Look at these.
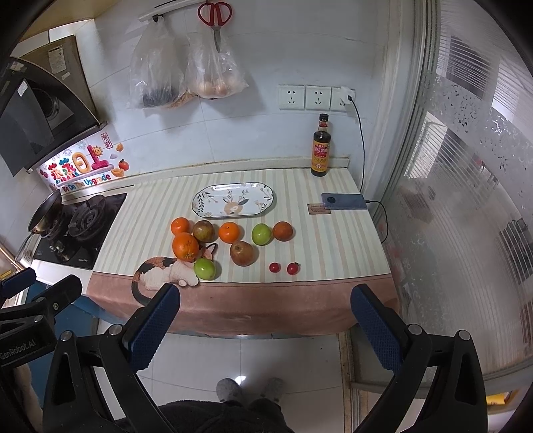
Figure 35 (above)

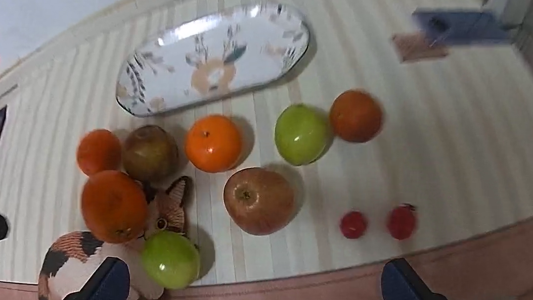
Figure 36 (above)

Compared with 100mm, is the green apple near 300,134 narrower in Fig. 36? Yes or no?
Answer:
Yes
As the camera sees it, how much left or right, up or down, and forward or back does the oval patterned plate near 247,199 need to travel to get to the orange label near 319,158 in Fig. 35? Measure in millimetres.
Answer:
right 258, then up 154, then forward 8
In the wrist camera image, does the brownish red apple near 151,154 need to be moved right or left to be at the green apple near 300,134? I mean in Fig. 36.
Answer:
right
